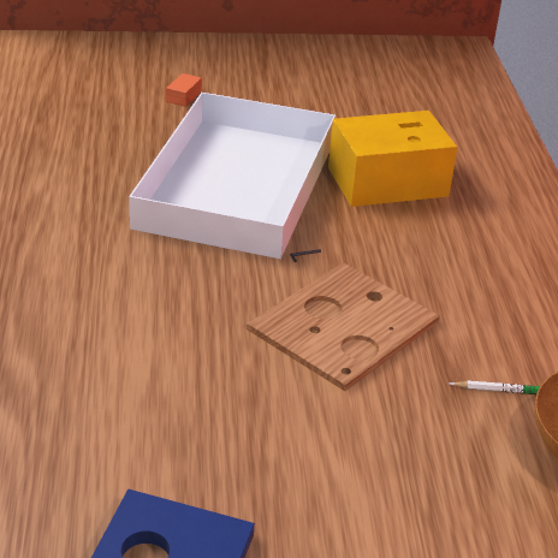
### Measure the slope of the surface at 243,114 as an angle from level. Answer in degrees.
90

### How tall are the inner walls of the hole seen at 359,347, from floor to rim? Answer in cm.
0.6

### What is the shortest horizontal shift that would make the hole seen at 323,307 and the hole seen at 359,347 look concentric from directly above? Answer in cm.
7.0

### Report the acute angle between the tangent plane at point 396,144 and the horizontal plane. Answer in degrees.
0

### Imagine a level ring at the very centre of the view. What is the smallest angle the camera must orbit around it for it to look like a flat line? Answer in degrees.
37

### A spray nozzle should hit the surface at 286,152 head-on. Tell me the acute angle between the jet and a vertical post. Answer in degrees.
0

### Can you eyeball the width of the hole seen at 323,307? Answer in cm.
3.9

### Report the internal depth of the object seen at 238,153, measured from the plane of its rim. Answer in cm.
4.2

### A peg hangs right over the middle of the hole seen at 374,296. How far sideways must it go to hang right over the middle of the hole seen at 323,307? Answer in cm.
5.9

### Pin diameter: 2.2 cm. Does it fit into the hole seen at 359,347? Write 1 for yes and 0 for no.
1

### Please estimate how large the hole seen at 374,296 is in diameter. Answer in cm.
1.7

